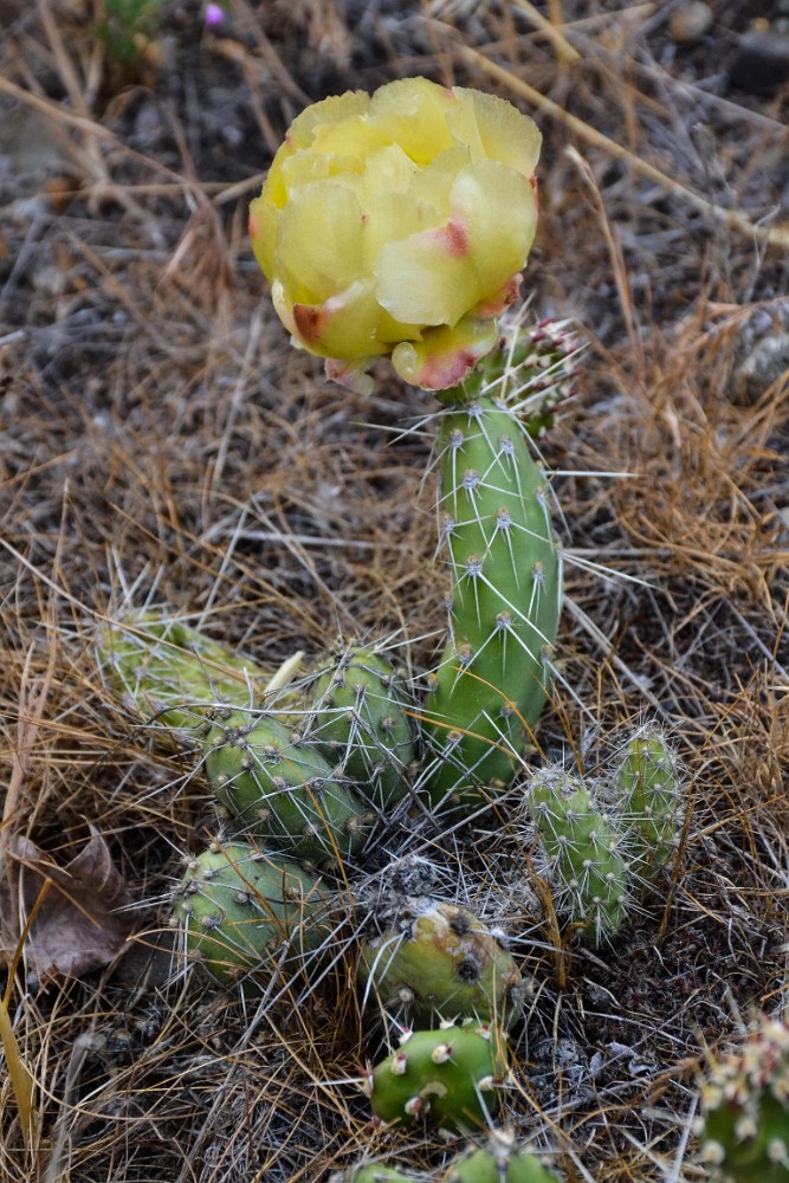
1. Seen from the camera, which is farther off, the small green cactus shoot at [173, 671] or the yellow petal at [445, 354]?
Probably the small green cactus shoot.
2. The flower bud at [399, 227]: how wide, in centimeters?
It measures about 4.5cm.
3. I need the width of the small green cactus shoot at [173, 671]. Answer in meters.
It measures about 0.022m.
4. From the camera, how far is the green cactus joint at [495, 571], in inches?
Looks like 12.1in.
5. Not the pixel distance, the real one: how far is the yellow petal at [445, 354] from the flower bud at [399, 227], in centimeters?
roughly 2.3cm
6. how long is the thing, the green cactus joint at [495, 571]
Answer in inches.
I'd put the green cactus joint at [495, 571] at 3.4in.
